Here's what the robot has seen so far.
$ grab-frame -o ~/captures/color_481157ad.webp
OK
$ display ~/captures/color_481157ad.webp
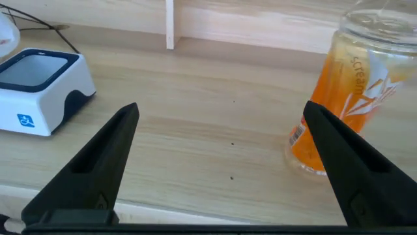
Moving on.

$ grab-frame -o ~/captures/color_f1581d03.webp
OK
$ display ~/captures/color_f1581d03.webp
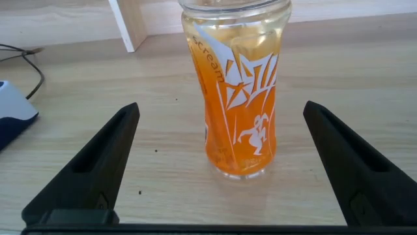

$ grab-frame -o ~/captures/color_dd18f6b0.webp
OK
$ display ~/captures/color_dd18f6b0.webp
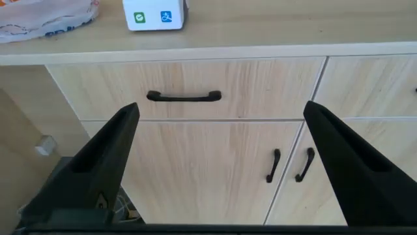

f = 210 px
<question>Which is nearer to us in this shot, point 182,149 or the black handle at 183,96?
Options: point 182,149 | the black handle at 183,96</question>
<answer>the black handle at 183,96</answer>
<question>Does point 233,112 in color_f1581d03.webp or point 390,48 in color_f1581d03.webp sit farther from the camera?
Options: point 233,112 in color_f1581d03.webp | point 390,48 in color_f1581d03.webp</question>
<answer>point 390,48 in color_f1581d03.webp</answer>
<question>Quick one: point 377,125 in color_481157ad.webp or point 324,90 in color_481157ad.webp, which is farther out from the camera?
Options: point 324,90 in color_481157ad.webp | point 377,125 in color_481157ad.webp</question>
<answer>point 377,125 in color_481157ad.webp</answer>
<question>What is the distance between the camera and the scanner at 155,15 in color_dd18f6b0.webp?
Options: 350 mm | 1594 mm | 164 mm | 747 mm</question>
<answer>350 mm</answer>
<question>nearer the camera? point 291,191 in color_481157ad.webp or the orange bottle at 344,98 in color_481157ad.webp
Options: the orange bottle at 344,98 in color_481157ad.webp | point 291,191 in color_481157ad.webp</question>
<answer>the orange bottle at 344,98 in color_481157ad.webp</answer>
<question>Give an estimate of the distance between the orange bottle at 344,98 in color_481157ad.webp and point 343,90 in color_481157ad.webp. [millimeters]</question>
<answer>7 mm</answer>
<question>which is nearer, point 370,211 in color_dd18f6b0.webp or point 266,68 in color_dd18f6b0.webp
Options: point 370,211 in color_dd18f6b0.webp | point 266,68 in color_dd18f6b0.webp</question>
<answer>point 370,211 in color_dd18f6b0.webp</answer>
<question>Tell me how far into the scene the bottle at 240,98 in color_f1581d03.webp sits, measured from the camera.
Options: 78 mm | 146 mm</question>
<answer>146 mm</answer>
